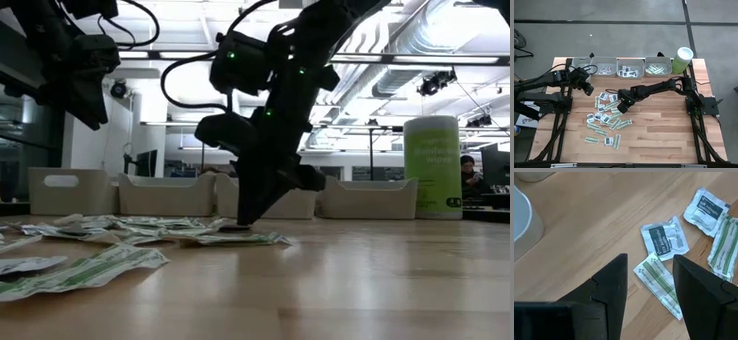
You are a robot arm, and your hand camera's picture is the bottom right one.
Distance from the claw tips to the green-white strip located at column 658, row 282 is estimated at 145 mm.
